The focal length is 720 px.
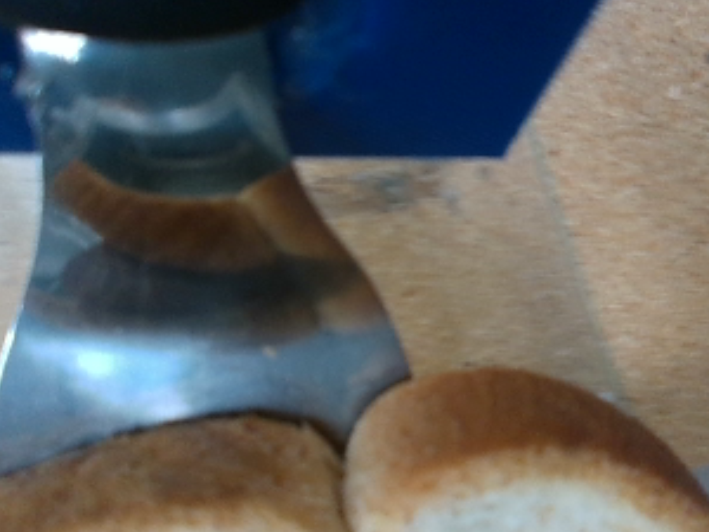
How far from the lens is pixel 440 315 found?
21.7cm

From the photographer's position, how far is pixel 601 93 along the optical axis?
0.689 ft

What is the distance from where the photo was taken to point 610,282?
0.222 m

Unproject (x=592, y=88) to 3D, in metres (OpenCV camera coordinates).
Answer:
(0.069, -0.051, 0.209)

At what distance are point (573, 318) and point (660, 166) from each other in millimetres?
52

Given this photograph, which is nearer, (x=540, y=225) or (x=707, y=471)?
(x=707, y=471)

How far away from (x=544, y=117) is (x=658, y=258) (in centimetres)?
5.7

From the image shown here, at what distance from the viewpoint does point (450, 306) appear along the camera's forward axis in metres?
0.217

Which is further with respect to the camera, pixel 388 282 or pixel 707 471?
pixel 388 282

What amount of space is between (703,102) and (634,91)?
0.071ft

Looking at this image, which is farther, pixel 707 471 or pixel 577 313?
pixel 577 313

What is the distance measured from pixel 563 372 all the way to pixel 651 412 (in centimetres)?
3.3

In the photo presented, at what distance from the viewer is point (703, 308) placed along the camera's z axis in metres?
0.227

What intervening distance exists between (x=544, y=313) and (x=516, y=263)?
0.060ft

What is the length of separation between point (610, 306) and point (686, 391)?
0.039 meters

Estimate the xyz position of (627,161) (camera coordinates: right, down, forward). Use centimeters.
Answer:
(8.1, -3.1, 21.5)

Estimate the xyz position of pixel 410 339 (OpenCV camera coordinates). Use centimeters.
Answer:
(1.7, 2.2, 21.8)

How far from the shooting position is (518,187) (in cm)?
21.3

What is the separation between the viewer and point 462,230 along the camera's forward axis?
21.3 centimetres

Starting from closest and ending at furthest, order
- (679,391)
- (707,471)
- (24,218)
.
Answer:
1. (707,471)
2. (24,218)
3. (679,391)

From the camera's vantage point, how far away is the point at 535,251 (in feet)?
0.712

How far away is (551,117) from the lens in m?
0.210

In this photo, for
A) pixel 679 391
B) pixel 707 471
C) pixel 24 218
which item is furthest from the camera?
pixel 679 391
